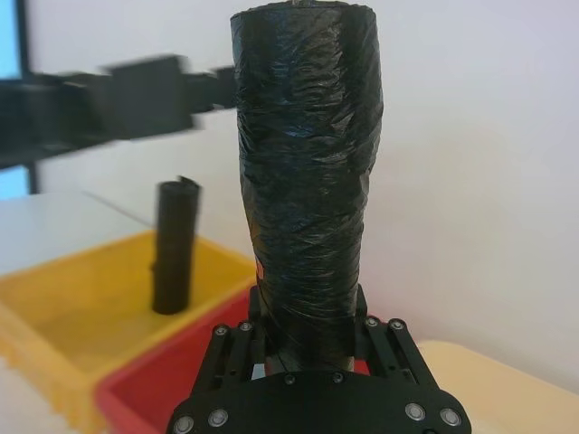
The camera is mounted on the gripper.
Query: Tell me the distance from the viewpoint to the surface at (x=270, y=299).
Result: About 15.2 cm.
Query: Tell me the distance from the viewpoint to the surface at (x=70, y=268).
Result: About 37.8 cm.
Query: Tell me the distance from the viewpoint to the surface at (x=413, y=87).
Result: About 38.4 cm.
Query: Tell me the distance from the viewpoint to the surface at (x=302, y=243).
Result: About 13.6 cm.
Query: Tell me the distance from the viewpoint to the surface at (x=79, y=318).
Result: About 39.3 cm.
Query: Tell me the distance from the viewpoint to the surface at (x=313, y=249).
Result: About 13.7 cm.
